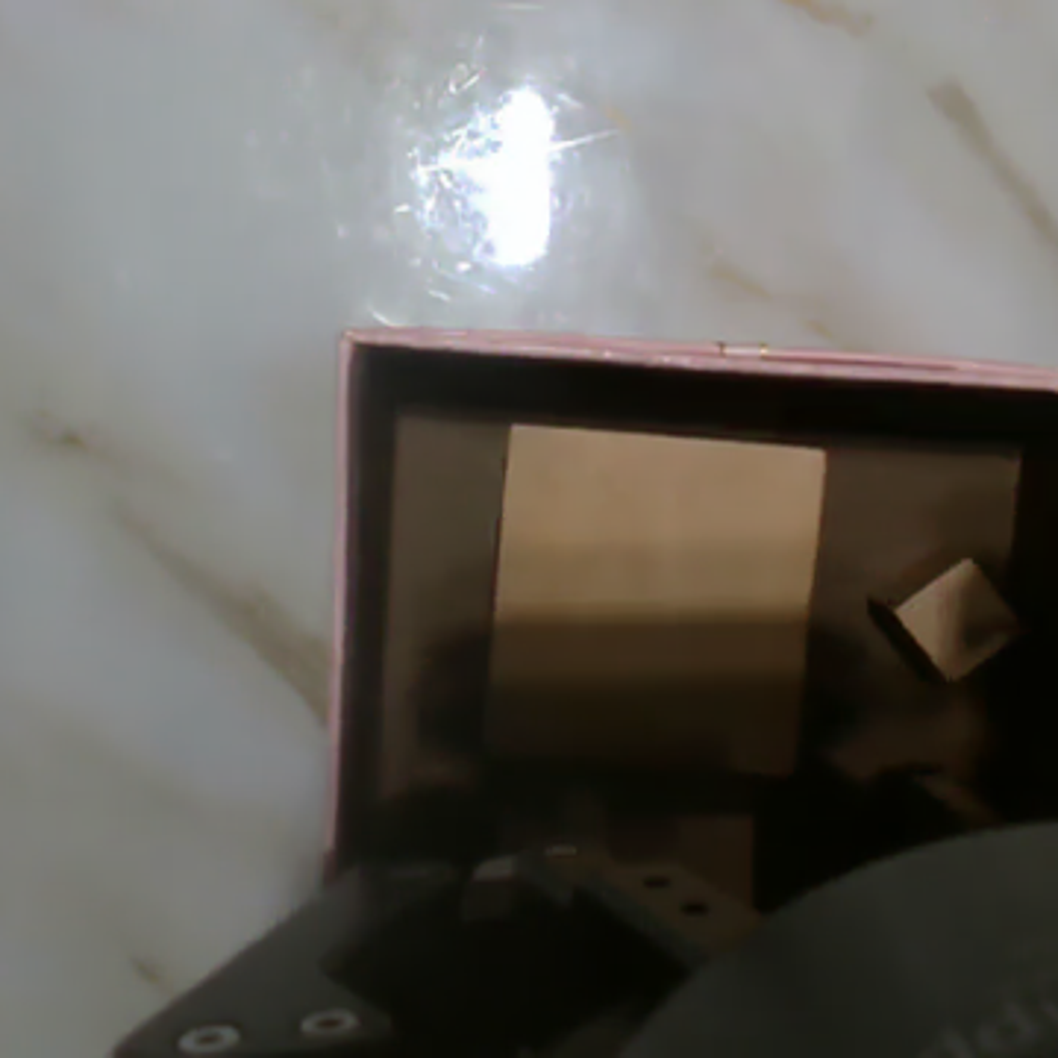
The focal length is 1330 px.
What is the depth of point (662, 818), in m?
0.247
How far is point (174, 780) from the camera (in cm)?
30.6
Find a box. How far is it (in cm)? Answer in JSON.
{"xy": [639, 509], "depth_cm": 23.8}
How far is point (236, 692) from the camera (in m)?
0.305
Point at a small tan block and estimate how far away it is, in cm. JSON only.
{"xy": [947, 621], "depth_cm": 29.9}
